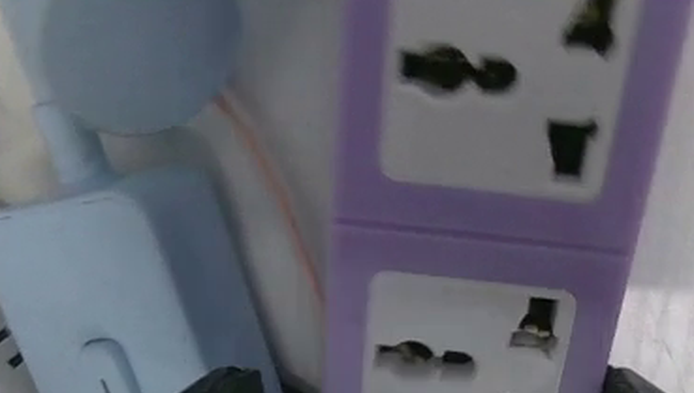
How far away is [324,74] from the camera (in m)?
0.174

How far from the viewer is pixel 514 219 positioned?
0.438 ft

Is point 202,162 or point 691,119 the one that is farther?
point 202,162

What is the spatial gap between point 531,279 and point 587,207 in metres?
0.016

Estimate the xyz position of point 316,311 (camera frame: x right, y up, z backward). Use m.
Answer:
(-0.007, -0.027, -0.192)

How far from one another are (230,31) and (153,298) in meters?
0.054

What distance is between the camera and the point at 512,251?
5.34 inches

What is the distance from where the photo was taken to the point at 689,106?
0.156 metres

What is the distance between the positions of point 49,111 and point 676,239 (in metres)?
0.129

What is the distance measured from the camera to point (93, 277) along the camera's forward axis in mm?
169

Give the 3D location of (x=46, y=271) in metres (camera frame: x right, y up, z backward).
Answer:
(-0.060, -0.016, -0.172)

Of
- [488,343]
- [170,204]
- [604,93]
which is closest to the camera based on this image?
[604,93]

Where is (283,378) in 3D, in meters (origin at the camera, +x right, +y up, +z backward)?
(-0.015, -0.044, -0.197)

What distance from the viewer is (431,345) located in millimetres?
145

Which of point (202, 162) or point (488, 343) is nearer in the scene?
point (488, 343)

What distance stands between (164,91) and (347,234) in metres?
0.046

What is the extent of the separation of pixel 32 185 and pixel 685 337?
154 millimetres

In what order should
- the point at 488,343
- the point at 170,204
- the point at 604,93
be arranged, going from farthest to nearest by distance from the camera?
the point at 170,204
the point at 488,343
the point at 604,93

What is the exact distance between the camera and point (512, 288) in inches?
5.45

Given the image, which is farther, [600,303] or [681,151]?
[681,151]

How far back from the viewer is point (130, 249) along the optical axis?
0.164 meters

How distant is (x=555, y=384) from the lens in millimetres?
145
